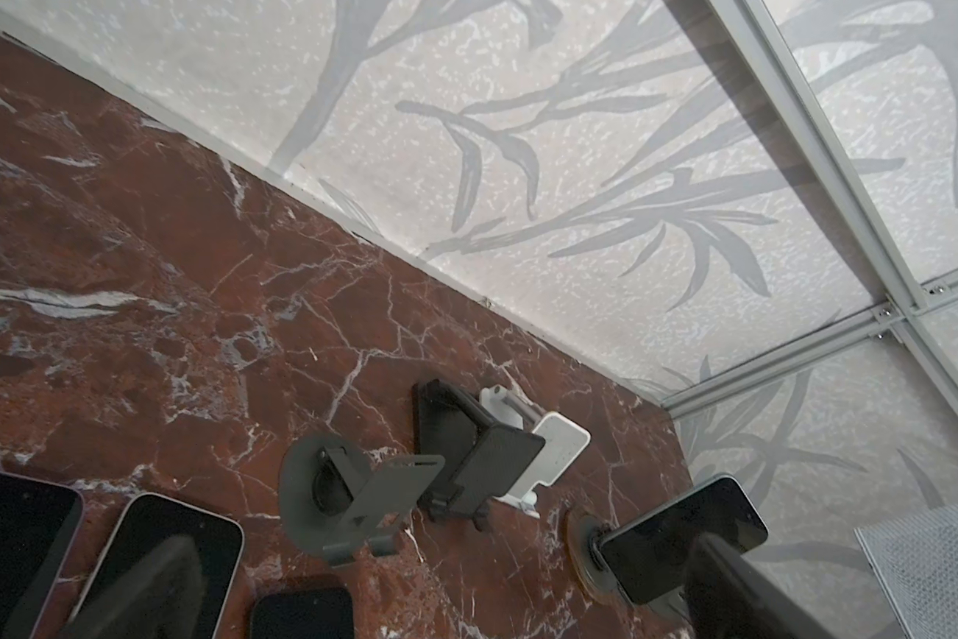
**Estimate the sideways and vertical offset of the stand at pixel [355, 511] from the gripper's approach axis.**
left: 54 millimeters / down: 174 millimeters

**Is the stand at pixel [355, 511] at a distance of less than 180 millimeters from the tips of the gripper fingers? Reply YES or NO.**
NO

